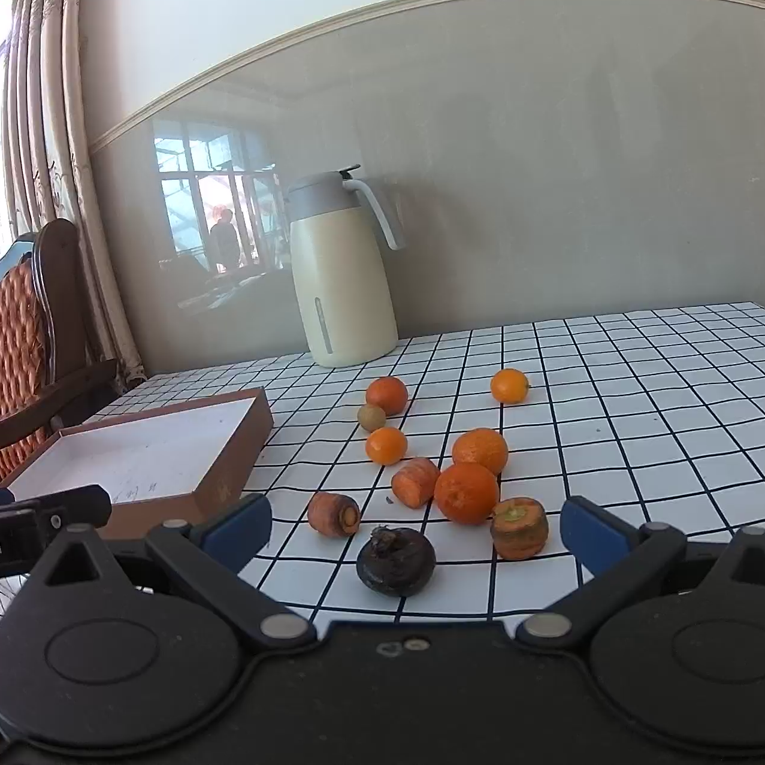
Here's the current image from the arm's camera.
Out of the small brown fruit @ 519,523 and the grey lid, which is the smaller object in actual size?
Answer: small brown fruit
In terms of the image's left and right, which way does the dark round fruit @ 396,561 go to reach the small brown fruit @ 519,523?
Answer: right
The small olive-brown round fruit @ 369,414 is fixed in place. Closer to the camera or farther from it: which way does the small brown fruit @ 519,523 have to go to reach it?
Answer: farther
